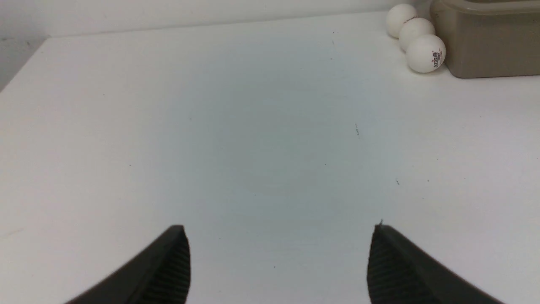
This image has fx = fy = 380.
the spot at (20, 161) depth (centimetres):
35.0
dist the spot at (299, 118) to the spot at (20, 161) (centimetres):
26.1
camera range to the spot at (440, 177) (centimetres):
30.9
estimated 3D distance, the spot at (467, 51) to the spot at (228, 280) (centimetres):
30.8
Distance (the spot at (440, 177), the spot at (290, 226)) (centimetres):
13.0
